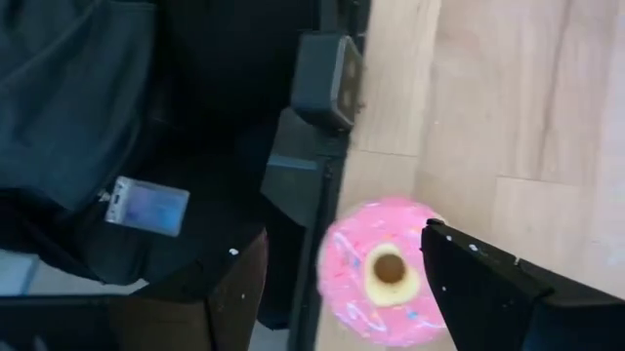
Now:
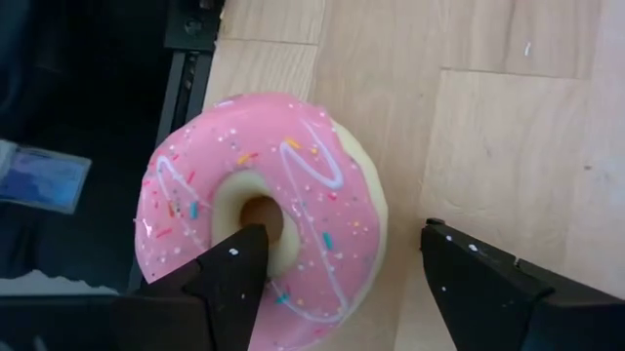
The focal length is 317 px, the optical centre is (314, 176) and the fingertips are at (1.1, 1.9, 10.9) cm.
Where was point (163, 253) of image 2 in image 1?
[339, 287]
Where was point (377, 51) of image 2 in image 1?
[457, 162]
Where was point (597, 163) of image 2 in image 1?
[601, 239]
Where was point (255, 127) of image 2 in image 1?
[395, 217]
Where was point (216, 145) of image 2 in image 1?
[371, 229]
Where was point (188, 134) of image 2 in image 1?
[357, 221]
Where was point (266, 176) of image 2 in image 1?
[400, 247]
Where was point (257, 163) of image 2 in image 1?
[395, 239]
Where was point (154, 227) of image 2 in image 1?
[333, 272]
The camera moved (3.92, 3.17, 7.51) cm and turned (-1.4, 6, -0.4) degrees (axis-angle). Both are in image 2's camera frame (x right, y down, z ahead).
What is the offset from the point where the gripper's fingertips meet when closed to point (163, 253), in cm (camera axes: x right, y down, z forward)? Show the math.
In image 1: (339, 287)
Lens distortion: small
Corrected for the turn = (339, 287) rotated by (1.4, -6, 0.4) degrees = (305, 278)
Disparity in x = 305 - 163 = 142 px
Pixels from centre = 305 - 314 = -9 px
Depth = (focal length * move right - pixels from centre * move ahead) / disparity = (317 * 3.92 - (-9) * 7.51) / 142 = (1242.64 - (-67.59)) / 142 = 1310.23 / 142 = 9.2 cm
Right of the camera = (x - centre x) * depth / focal length = (163 - 314) * 9.2 / 317 = -4.4 cm
Down from the camera = (y - centre y) * depth / focal length = (253 - 176) * 9.2 / 317 = 2.2 cm
From the fingertips = (right, down, depth) - fingertips = (-4.4, 2.2, 9.2) - (1.1, 1.9, 10.9) = (-5.5, 0.3, -1.7) cm
Is that point where the fingertips would close? no
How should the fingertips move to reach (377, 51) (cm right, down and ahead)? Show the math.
In image 1: (457, 162)
Lens distortion: small
Corrected for the turn = (457, 162) rotated by (1.4, -6, 0.4) degrees = (419, 156)
Disparity in y = 156 - 51 = 105 px
Pixels from centre = 156 - 176 = -20 px
Depth = (focal length * move down - pixels from centre * move ahead) / disparity = (317 * 3.17 - (-20) * 7.51) / 105 = (1004.89 - (-150.2)) / 105 = 1155.09 / 105 = 11.0 cm
Right of the camera = (x - centre x) * depth / focal length = (377 - 314) * 11.0 / 317 = 2.2 cm
Down from the camera = (y - centre y) * depth / focal length = (51 - 176) * 11.0 / 317 = -4.3 cm
From the fingertips = (right, down, depth) - fingertips = (2.2, -4.3, 11.0) - (1.1, 1.9, 10.9) = (1.1, -6.2, 0.1) cm
Is that point where the fingertips would close? no
